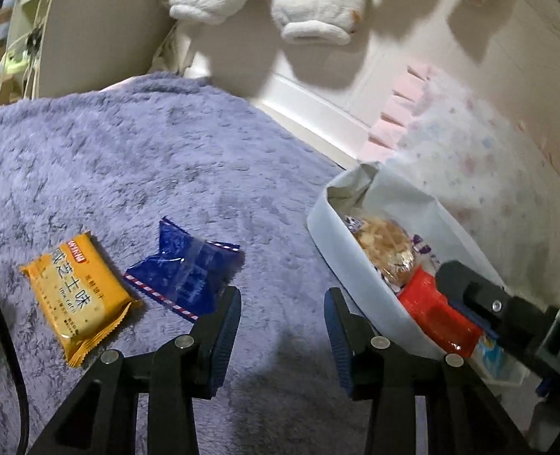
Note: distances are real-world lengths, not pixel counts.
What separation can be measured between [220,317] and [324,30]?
1.393ft

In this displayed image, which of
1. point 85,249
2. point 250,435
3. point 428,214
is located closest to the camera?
point 250,435

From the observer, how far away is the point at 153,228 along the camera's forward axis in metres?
0.225

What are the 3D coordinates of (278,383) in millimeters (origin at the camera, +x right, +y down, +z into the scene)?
(-2, 123, 175)

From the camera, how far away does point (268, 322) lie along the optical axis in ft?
0.695

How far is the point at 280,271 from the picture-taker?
0.254m

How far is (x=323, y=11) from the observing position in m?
0.292

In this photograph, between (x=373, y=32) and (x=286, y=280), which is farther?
(x=373, y=32)

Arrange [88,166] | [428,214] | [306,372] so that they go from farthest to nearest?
[428,214], [88,166], [306,372]

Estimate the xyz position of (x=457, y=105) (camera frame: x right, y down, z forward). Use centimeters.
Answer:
(26.2, -18.2, 27.8)

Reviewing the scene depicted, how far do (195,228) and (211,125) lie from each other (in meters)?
0.219

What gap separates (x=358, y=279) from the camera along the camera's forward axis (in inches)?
8.93

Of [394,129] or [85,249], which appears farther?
[394,129]

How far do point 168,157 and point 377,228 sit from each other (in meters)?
0.266

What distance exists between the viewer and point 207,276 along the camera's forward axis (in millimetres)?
193

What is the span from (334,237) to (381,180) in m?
0.123

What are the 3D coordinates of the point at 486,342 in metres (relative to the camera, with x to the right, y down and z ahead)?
(0.249, 0.138, 0.209)

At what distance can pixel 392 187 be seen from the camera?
0.308m

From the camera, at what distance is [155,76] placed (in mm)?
418

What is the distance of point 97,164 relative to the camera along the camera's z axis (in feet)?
0.783

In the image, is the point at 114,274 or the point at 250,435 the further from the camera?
the point at 114,274

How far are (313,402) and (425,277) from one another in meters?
0.157

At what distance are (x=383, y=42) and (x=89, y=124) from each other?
50.3 cm
